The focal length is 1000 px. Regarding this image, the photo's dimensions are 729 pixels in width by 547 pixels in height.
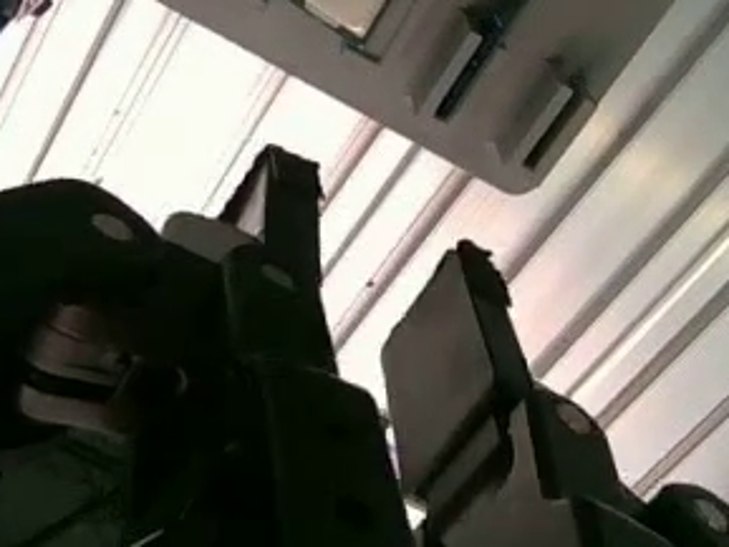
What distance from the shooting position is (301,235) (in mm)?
135

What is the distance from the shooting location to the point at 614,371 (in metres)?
0.43

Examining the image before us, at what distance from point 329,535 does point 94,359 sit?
0.132ft

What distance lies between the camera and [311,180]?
152 millimetres

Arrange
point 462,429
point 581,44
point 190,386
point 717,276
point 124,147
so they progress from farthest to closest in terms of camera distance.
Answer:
1. point 717,276
2. point 124,147
3. point 581,44
4. point 462,429
5. point 190,386

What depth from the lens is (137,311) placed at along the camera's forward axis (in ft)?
0.36

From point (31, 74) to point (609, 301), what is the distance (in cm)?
24.3

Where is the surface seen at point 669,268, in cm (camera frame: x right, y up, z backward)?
(12.1, 0.2, -40.5)

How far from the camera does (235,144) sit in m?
0.38

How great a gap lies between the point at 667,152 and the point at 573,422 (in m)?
0.27

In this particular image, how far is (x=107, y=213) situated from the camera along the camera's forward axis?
115mm

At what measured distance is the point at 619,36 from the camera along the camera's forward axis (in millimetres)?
352

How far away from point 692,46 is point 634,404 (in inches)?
6.16

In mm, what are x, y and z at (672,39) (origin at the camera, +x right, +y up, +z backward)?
(107, 82, -360)

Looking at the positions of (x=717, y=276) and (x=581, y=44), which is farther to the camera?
(x=717, y=276)

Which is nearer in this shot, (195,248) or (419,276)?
(195,248)

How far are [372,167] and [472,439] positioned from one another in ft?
0.85

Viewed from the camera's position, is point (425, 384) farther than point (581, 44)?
No

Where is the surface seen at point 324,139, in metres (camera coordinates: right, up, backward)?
(-0.015, 0.050, -0.378)

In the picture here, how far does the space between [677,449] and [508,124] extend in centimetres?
18.0

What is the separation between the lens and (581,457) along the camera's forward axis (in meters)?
0.12

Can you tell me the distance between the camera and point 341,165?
1.258 ft

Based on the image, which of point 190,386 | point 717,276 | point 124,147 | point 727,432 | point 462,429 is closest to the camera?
point 190,386
